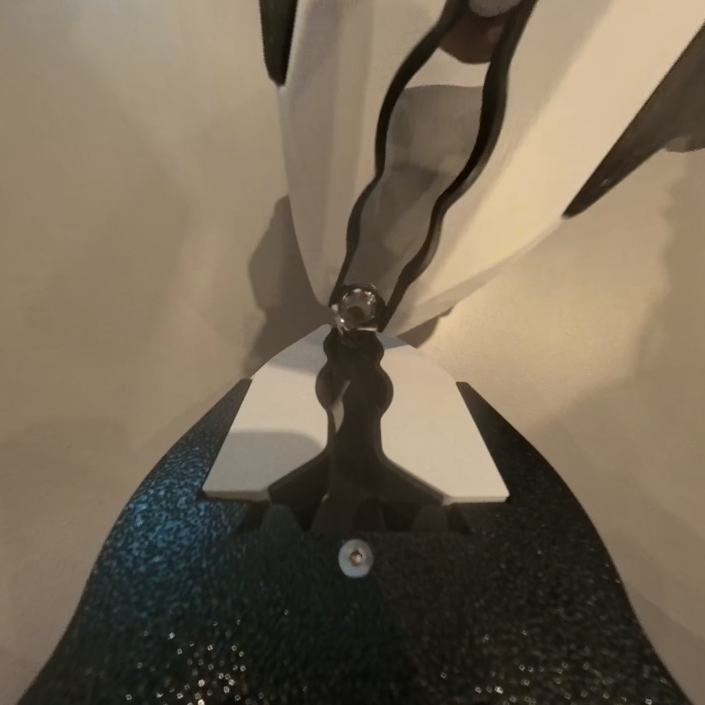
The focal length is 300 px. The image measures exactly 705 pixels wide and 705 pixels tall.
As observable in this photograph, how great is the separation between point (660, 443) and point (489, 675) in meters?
0.17

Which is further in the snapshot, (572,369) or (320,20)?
(572,369)

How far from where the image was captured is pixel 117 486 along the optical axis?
0.14 metres

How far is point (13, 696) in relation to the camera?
0.12 m

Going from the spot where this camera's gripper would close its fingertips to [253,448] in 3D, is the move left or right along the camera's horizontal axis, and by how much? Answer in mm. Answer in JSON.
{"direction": "left", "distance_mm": 25}

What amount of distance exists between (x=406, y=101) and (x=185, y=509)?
0.21 m

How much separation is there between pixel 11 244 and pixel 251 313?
128mm

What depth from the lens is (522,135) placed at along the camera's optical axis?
6.1 cm

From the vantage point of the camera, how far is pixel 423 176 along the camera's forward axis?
160 millimetres

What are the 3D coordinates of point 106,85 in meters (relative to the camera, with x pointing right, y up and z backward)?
(-0.135, 0.147, -0.163)

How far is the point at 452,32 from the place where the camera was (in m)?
0.09

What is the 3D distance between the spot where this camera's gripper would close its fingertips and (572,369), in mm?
111

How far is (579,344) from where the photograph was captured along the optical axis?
14.9cm

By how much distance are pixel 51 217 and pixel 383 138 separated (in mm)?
184

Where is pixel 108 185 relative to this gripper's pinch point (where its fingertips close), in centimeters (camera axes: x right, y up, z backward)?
(-12.9, 7.9, -1.2)

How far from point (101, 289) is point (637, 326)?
27.3 centimetres

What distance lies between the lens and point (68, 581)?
13.2 cm

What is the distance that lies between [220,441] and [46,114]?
0.22m

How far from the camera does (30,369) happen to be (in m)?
0.14

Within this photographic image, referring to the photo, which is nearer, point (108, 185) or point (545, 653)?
point (545, 653)

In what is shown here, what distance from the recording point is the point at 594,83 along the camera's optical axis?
55mm

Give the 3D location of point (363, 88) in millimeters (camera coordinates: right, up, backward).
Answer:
(2, 54, -60)

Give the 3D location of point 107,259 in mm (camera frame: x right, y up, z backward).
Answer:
(-125, 47, -151)

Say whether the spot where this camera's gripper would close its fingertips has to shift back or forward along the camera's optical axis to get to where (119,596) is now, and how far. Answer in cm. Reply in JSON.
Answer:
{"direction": "back", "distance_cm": 9.6}

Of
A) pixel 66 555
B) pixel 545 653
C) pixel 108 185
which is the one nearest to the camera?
pixel 545 653

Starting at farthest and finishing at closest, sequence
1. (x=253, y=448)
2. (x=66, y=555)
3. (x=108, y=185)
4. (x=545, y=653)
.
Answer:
(x=108, y=185) → (x=66, y=555) → (x=253, y=448) → (x=545, y=653)

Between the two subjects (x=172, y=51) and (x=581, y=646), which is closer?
(x=581, y=646)
